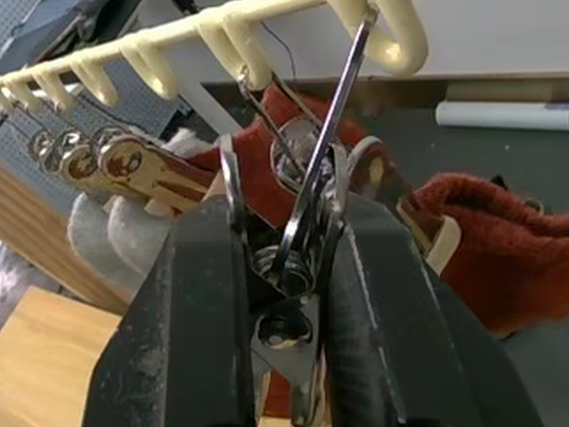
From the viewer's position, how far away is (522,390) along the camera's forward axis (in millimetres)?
69

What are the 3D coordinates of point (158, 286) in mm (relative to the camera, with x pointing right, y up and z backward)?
(-14, -8, -75)

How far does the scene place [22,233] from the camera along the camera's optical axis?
1.754 ft

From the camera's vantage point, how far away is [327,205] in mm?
91

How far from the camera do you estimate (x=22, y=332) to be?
625 mm

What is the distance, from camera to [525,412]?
6.8 centimetres

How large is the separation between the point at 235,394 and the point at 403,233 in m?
0.03

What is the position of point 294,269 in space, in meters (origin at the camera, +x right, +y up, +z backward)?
(0.001, -0.007, -0.091)

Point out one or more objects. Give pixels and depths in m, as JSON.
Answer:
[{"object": "metal clip", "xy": [295, 242], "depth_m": 0.091}]

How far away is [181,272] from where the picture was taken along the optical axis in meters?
0.07

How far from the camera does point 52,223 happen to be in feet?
1.80

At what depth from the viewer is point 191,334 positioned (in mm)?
67
